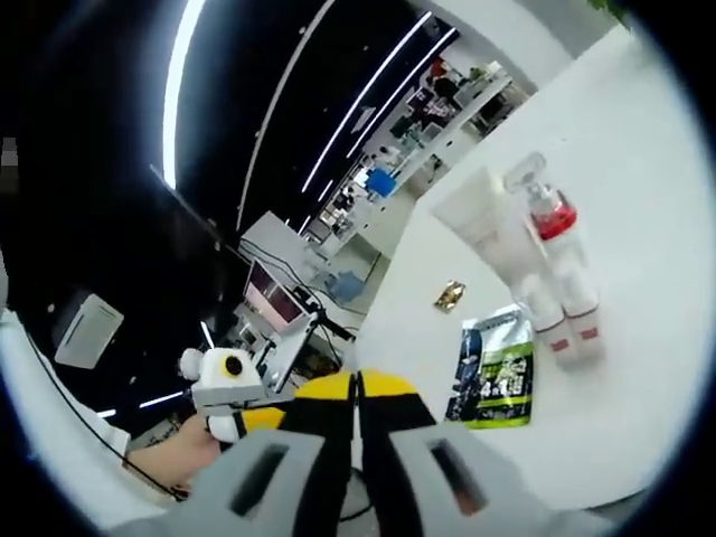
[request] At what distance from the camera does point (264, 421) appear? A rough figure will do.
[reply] about 5 inches
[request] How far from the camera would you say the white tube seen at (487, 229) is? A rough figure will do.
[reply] about 6 inches
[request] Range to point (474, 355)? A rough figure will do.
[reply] about 10 inches
